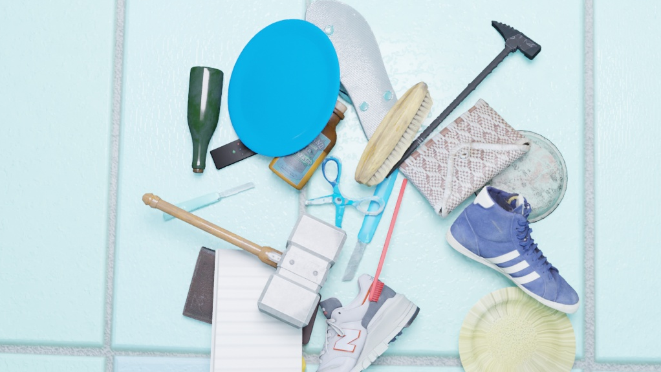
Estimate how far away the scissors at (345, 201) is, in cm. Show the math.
Edge pixels: (325, 158), (382, 211)
Actual size parallel to the image plane ≈ 12.9 cm
Size in pixels = √((382 - 325)² + (211 - 158)²) = 78 px
Focal length ≈ 590 px
Distance from the camera = focal length · actual size / size in pixels = 590 · 12.9 / 78 = 97.6 cm
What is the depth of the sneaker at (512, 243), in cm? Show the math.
Edge pixels: (453, 222), (579, 301)
Actual size parallel to the image plane ≈ 23.1 cm
Size in pixels = √((579 - 453)² + (301 - 222)²) = 149 px
Distance from the camera = focal length · actual size / size in pixels = 590 · 23.1 / 149 = 91.5 cm
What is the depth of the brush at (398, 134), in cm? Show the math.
Edge pixels: (426, 84), (360, 183)
Actual size parallel to the image plane ≈ 19.1 cm
Size in pixels = √((426 - 360)² + (183 - 84)²) = 119 px
Distance from the camera = focal length · actual size / size in pixels = 590 · 19.1 / 119 = 94.7 cm
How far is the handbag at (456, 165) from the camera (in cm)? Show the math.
Edge pixels: (420, 193), (508, 123)
Actual size parallel to the image plane ≈ 17.9 cm
Size in pixels = √((508 - 420)² + (193 - 123)²) = 112 px
Distance from the camera = focal length · actual size / size in pixels = 590 · 17.9 / 112 = 94.3 cm
